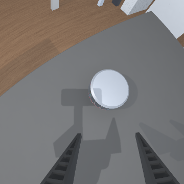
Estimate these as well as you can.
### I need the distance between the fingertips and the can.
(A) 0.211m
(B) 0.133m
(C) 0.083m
B

